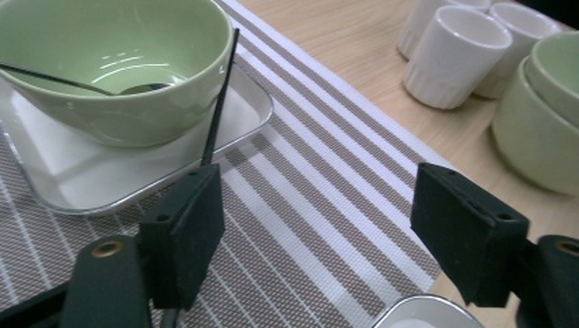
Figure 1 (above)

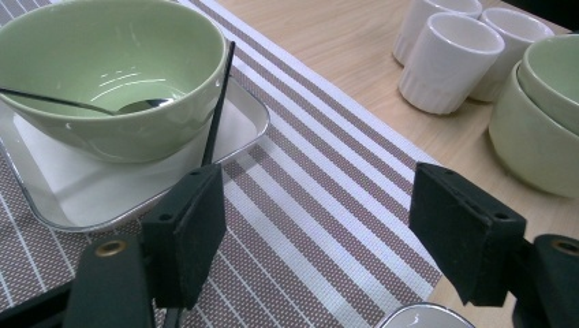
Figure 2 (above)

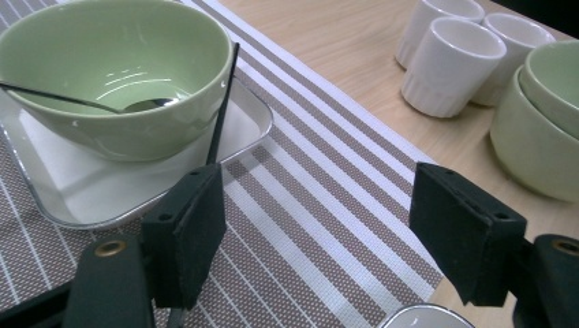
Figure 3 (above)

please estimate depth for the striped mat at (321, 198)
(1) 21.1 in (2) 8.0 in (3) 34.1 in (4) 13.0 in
2
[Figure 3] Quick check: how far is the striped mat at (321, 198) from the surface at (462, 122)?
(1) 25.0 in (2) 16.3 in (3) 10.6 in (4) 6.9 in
4
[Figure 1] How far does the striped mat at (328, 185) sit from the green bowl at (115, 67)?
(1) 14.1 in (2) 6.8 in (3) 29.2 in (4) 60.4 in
2
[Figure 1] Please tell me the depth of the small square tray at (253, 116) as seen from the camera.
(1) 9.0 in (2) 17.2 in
1
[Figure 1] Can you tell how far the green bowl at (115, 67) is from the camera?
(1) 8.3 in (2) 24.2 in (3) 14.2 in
1
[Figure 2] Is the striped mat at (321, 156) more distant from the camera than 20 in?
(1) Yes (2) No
2
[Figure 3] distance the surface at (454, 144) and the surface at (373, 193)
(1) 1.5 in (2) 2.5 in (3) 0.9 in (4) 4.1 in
4
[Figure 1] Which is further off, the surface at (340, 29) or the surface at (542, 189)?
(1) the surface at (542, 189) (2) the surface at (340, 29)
2
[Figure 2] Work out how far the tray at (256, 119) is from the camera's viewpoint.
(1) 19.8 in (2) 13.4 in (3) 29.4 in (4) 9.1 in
4
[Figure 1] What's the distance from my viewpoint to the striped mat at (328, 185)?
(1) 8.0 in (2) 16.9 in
1
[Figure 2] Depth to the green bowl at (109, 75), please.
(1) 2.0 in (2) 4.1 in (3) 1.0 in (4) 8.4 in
4
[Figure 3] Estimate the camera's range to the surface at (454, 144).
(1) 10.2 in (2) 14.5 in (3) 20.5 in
1
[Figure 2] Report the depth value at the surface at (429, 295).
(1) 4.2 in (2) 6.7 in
2
